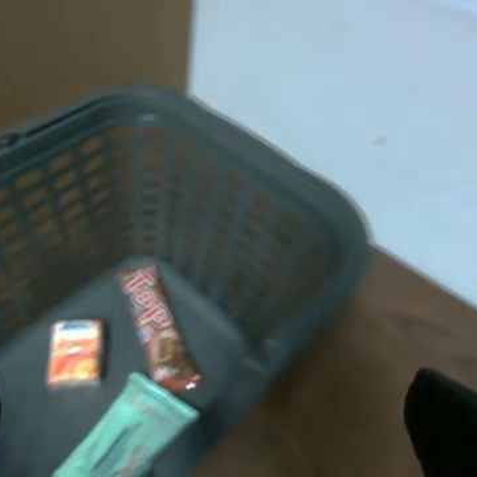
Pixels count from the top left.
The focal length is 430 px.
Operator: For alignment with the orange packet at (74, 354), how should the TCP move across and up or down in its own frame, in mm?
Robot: Move the gripper 139 millimeters left and 254 millimeters down.
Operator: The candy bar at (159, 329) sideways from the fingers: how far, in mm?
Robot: My estimate is 49 millimeters left.
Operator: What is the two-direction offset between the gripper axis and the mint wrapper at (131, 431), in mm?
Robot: To center the mint wrapper at (131, 431) on the tool axis, the gripper moves 68 millimeters left and 292 millimeters down.
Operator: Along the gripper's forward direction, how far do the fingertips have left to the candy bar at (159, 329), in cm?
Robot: The candy bar at (159, 329) is 35.0 centimeters ahead.
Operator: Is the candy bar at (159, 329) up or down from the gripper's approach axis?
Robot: In the tool frame, pointing straight at the candy bar at (159, 329) requires the gripper to move down.
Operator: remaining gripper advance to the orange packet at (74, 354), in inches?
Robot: Approximately 11.9 inches.
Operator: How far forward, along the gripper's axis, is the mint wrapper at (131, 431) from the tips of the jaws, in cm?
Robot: That'd be 23.2 centimeters.
